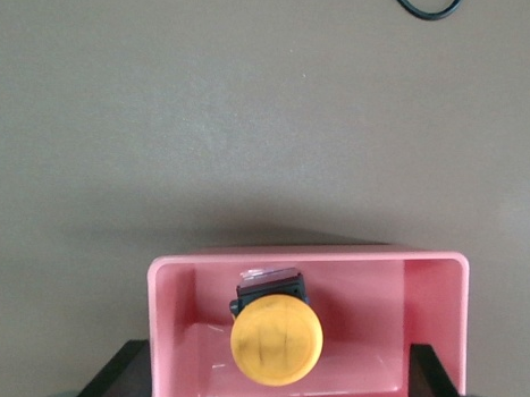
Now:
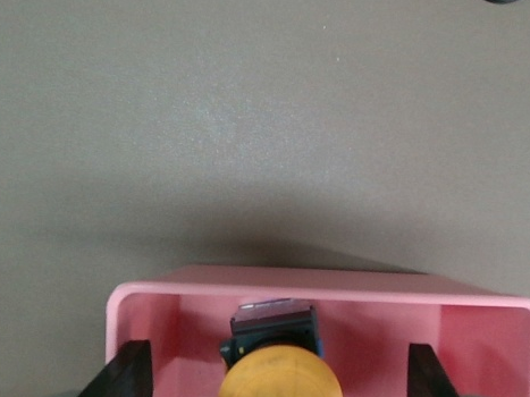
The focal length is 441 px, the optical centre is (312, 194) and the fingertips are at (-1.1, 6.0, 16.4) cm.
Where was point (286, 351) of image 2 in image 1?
[278, 297]
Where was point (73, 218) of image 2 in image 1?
[102, 218]
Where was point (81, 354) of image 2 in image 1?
[116, 326]
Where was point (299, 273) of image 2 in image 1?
[286, 247]
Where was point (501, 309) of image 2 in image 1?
[439, 262]
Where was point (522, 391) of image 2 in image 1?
[456, 322]
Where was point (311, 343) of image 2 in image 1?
[299, 296]
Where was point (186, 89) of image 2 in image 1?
[184, 108]
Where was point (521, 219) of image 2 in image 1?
[462, 193]
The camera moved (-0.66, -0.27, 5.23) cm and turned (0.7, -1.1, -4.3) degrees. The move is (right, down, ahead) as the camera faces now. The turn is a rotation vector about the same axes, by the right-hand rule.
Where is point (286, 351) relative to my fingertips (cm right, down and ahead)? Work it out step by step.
Same point in image 1: (278, 297)
Lens distortion: small
Without the rotation = (278, 297) rotated by (-0.7, 1.1, 4.3) degrees = (279, 300)
Disparity in y = 300 - 351 = -51 px
Pixels from centre = 300 - 194 = 106 px
Depth = (focal length * move down - pixels from centre * move ahead) / disparity = (441 * (-0.27) - 106 * 5.23) / (-51) = (-119.07 - 554.38) / (-51) = -673.45 / (-51) = 13.2 cm
Right of the camera = (x - centre x) * depth / focal length = (286 - 312) * 13.2 / 441 = -0.8 cm
Down from the camera = (y - centre y) * depth / focal length = (351 - 194) * 13.2 / 441 = 4.7 cm
From the fingertips = (right, down, depth) - fingertips = (-0.8, 4.7, 13.2) - (-1.1, 6.0, 16.4) = (0.3, -1.3, -3.2) cm
Between the fingers? maybe
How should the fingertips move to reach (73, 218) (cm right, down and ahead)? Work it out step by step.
Same point in image 1: (102, 218)
Lens distortion: small
Without the rotation = (102, 218) rotated by (-0.7, 1.1, 4.3) degrees = (111, 208)
Disparity in x = 111 - 73 = 38 px
Pixels from centre = 111 - 312 = -201 px
Depth = (focal length * move right - pixels from centre * move ahead) / disparity = (441 * (-0.66) - (-201) * 5.23) / 38 = (-291.06 - (-1051.23)) / 38 = 760.17 / 38 = 20.0 cm
Right of the camera: about -11.0 cm
Down from the camera: about 1.1 cm
From the fingertips = (right, down, depth) - fingertips = (-11.0, 1.1, 20.0) - (-1.1, 6.0, 16.4) = (-9.9, -4.9, 3.6) cm
Between the fingers? no
